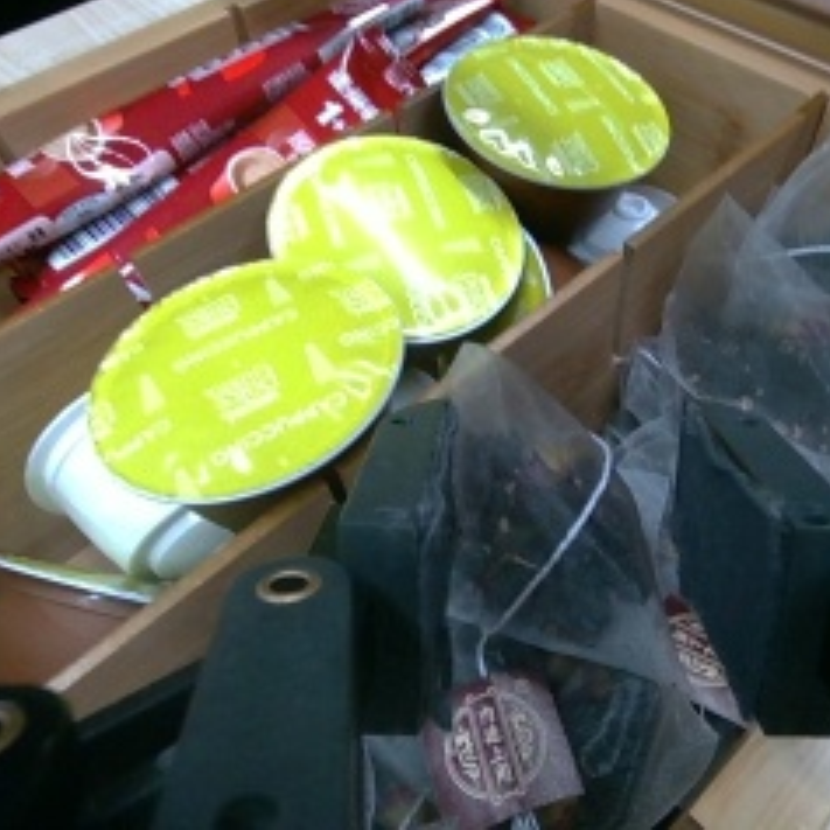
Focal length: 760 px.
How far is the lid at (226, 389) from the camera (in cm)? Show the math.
True span ≈ 5.2 cm
Endpoints: (99, 453), (394, 306)
Apparent span = √((394 − 99)² + (453 − 306)²) = 330 px
Depth = focal length × true span ÷ apparent span = 760 × 5.2 ÷ 330 = 12.0 cm
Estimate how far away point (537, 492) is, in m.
0.107
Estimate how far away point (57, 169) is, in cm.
16.1
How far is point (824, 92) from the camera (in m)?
0.172
